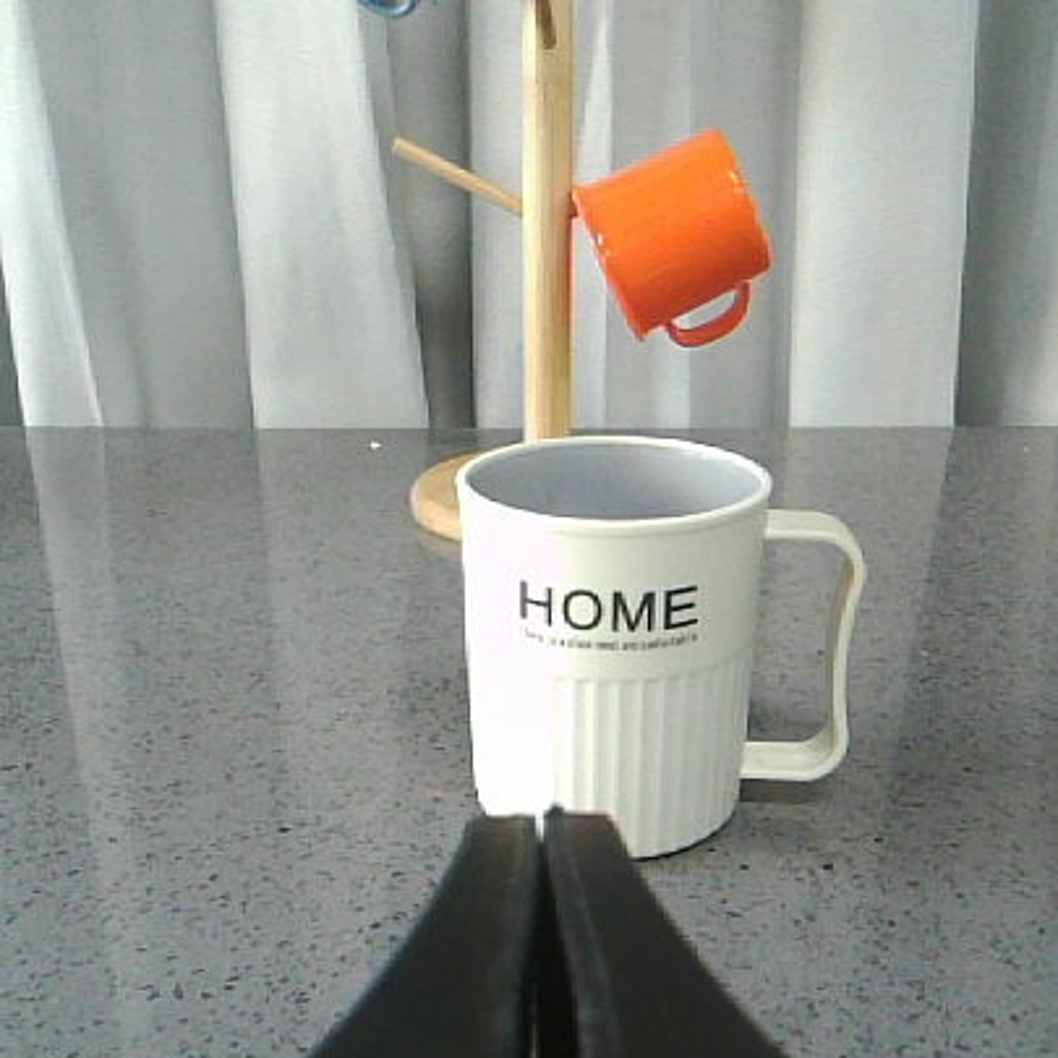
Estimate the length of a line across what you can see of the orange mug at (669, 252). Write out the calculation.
Real size ≈ 6.6 cm
Edges: (608, 279), (755, 216)
Size in pixels = √((755 - 608)² + (279 - 216)²) = 160 px
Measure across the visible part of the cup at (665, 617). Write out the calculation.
Real size ≈ 11.5 cm
Edges: (656, 441), (677, 848)
Size in pixels = √((677 - 656)² + (848 - 441)²) = 408 px
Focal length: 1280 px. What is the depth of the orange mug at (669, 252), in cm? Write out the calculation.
Depth = focal length × real size / size in pixels = 1280 × 6.6 / 160 = 52.8 cm
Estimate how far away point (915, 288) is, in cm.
70.9
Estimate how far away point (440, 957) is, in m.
0.087
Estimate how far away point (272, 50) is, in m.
0.683
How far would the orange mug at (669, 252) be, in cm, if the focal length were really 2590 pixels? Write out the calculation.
Depth = focal length × real size / size in pixels = 2590 × 6.6 / 160 = 106.8 cm
